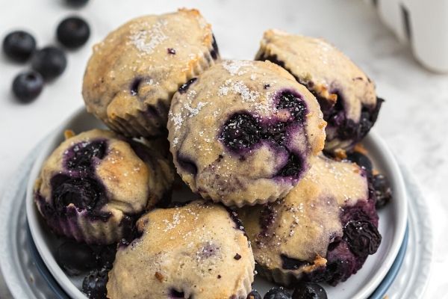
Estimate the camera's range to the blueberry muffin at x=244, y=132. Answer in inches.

16.9 inches

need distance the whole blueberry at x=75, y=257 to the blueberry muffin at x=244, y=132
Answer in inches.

3.7 inches

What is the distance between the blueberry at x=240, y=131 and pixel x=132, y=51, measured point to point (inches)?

2.9 inches

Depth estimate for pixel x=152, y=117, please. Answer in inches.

18.3 inches

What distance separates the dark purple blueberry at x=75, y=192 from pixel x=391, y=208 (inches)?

5.7 inches

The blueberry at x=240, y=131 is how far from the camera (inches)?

16.9 inches

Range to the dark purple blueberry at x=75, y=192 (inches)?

17.6 inches

